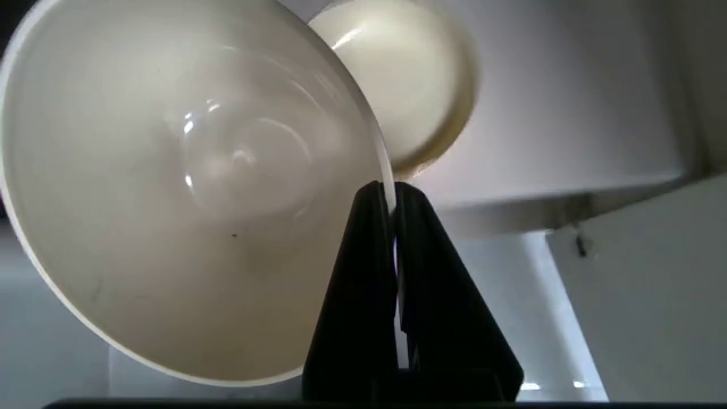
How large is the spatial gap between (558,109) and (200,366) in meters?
0.244

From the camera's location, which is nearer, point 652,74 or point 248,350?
point 248,350

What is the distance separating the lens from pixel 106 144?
0.167m

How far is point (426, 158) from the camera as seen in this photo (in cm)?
24.2

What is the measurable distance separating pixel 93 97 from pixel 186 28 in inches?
1.98

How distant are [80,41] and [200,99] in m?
0.049

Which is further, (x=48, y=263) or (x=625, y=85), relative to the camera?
(x=625, y=85)

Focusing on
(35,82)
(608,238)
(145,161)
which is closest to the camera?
(35,82)

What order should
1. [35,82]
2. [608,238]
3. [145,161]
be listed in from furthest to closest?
[608,238] → [145,161] → [35,82]

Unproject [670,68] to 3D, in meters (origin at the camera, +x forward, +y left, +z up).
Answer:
(0.210, -0.178, 0.078)

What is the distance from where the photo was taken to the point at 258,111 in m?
0.177

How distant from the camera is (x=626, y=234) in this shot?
270 mm

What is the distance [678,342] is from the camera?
0.245m

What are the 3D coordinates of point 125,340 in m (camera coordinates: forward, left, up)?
(0.157, 0.100, -0.058)

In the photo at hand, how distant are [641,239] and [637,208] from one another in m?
0.023

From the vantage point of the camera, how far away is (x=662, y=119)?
215mm

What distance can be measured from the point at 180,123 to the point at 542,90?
0.215 m

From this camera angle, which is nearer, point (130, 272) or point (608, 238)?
point (130, 272)

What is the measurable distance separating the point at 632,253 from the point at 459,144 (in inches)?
6.19

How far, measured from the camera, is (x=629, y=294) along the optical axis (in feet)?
0.958

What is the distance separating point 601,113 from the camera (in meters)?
0.226

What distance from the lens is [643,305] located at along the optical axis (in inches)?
10.82

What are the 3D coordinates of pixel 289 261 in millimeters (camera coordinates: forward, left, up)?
(185, 36, -29)
